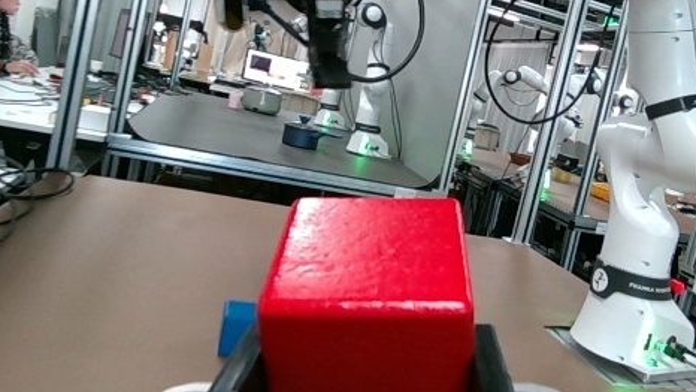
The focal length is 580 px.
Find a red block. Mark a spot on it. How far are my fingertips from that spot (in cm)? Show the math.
Where the fingertips would meet: at (370, 354), depth ≈ 16.4 cm
Red block: at (366, 308), depth ≈ 12.9 cm
Ahead = object depth − fingertip depth = 12.9 − 16.4 = -3.5 cm
Right of the fingertips ≈ 0.1 cm
Down from the fingertips ≈ -2.4 cm
Straight-line distance = √(ahead² + right² + down²) = √((-3.5)² + 0.1² + (-2.4)²) = 4.2 cm
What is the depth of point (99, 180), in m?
1.275
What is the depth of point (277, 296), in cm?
13.0
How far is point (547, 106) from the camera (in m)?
1.557
